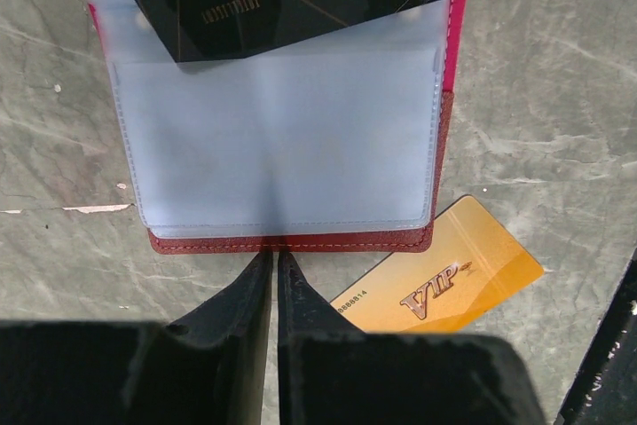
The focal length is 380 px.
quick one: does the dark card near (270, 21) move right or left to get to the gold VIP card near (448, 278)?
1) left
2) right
2) right
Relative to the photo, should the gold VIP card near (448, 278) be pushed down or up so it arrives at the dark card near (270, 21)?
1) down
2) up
2) up
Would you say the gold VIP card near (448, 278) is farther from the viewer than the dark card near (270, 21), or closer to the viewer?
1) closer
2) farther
2) farther
